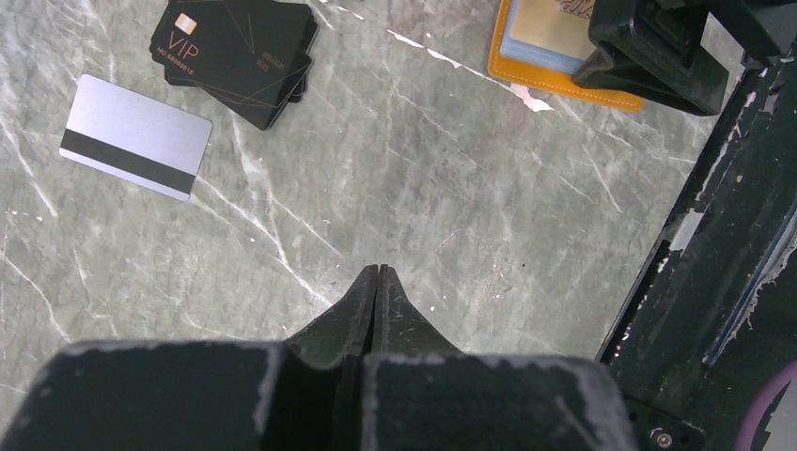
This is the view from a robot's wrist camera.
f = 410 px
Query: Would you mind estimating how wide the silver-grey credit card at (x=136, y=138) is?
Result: 2.1 inches
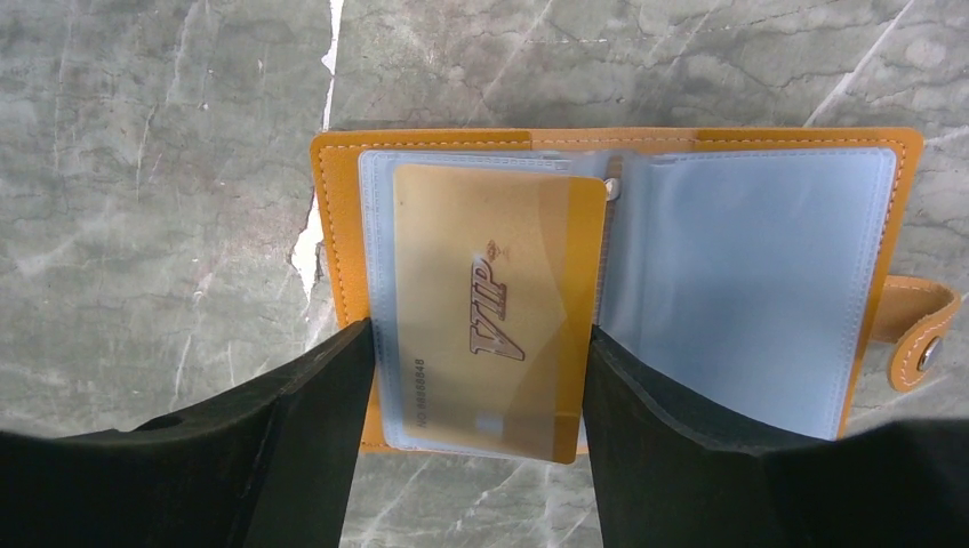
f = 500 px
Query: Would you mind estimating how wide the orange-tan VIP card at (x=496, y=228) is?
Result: 2.4 inches
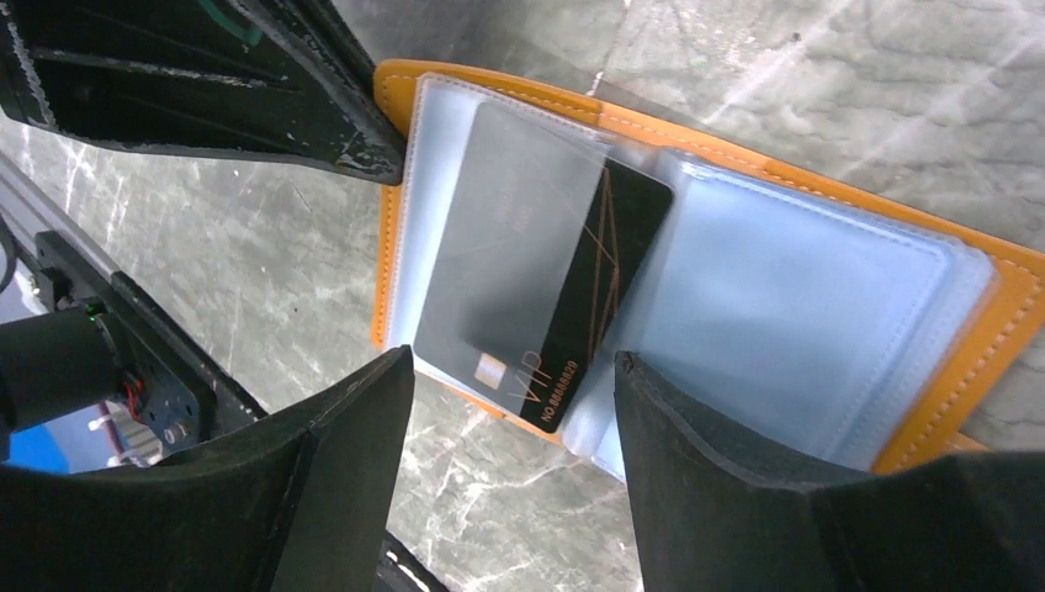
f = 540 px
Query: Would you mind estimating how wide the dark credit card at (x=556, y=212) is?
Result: 2.1 inches
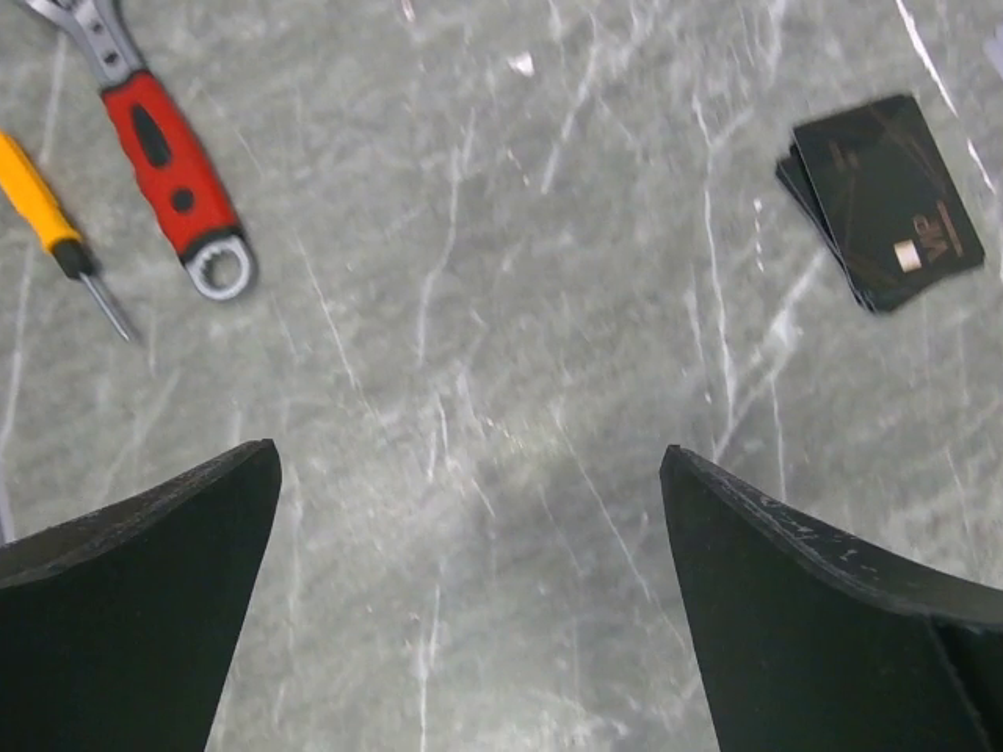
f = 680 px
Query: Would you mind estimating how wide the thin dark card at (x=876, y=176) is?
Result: 2.4 inches
